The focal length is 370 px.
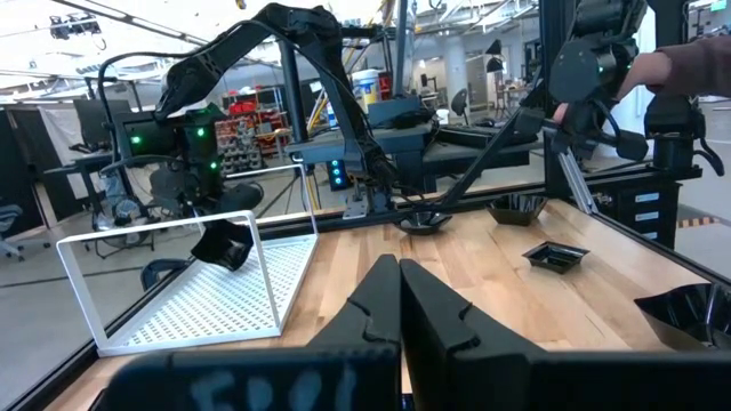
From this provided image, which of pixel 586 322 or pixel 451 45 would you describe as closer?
pixel 586 322

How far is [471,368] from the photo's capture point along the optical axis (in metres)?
0.05

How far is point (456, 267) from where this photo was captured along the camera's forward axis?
399 mm

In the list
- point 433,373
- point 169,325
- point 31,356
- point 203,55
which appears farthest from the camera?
point 31,356

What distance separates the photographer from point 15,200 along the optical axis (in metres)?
3.65

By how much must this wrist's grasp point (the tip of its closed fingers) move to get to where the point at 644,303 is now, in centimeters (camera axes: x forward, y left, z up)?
(18.9, -21.5, -5.8)

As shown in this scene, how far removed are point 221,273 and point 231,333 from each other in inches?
5.48

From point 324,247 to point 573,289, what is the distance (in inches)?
11.99

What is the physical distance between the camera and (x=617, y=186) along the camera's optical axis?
0.64m

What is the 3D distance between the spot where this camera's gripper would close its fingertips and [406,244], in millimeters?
362

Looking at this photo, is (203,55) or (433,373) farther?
(203,55)

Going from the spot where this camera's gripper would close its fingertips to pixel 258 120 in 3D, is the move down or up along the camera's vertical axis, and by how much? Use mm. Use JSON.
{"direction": "up", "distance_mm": 876}

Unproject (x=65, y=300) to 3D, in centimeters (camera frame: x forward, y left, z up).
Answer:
(226.0, 187.3, -56.8)

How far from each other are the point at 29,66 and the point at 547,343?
496.8 centimetres

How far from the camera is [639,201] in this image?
645mm

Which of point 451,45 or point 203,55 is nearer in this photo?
point 203,55

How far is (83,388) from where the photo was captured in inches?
13.64

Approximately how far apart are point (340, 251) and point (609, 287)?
0.971ft

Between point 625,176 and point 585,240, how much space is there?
33.9 centimetres

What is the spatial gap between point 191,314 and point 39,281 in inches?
121.41

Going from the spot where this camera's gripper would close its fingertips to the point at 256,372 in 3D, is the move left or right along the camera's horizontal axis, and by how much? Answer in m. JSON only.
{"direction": "left", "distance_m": 0.021}

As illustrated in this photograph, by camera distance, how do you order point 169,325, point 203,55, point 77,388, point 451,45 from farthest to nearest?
point 451,45 > point 203,55 > point 169,325 > point 77,388

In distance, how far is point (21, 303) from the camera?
2.36 m

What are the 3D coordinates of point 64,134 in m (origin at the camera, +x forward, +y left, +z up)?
(3.832, 3.188, 0.784)

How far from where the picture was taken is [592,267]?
1.159 feet

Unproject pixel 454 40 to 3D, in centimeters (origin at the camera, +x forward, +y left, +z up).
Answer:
(301.4, -69.8, 137.9)

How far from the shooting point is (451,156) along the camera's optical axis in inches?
29.36
